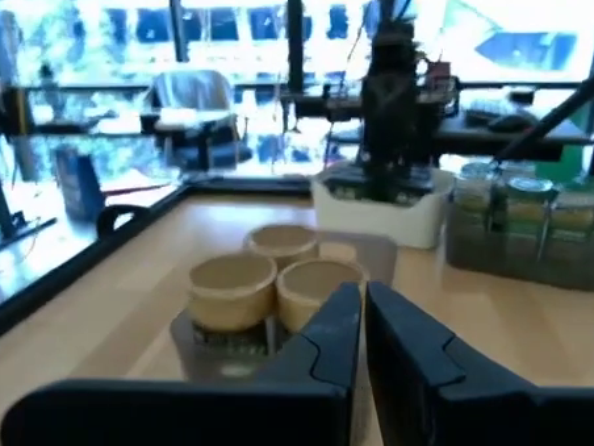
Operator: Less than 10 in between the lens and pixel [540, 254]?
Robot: no
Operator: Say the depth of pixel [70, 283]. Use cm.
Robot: Approximately 50.5 cm.
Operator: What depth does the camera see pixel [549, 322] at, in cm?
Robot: 39.1 cm, roughly.
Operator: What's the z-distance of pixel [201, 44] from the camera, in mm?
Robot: Roughly 2787 mm from the viewpoint.
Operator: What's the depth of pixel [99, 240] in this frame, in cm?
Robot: 58.3 cm, roughly.
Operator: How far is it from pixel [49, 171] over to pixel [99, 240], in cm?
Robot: Looks like 339.6 cm.
